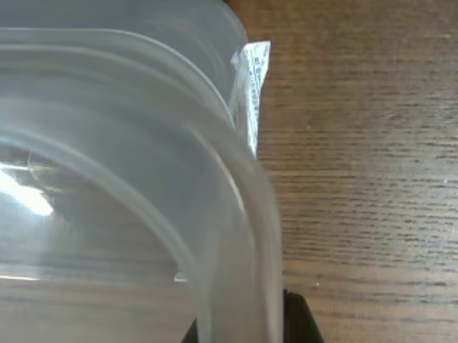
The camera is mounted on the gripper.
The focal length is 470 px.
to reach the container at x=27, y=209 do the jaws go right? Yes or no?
No.

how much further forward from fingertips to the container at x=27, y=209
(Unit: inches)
Roughly 2.9 inches.

